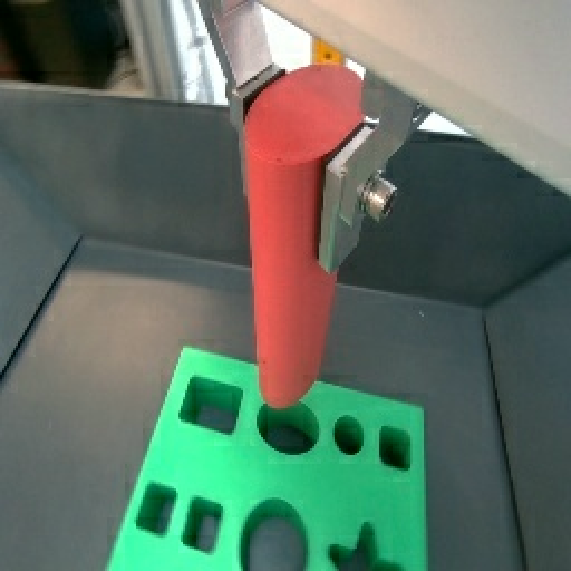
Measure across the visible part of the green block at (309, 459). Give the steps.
True size ≈ 23.2 cm
Edge pixels: (146, 459), (422, 459)
Size in the image = 422 − 146 = 276 px
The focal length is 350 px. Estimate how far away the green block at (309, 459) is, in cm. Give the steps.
Depth = focal length × true size ÷ size in the image = 350 × 23.2 ÷ 276 = 29.4 cm
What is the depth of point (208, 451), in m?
0.294
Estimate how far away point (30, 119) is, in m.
0.388
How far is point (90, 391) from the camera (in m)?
0.375
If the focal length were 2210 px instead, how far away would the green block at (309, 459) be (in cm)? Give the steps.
Depth = focal length × true size ÷ size in the image = 2210 × 23.2 ÷ 276 = 185.8 cm
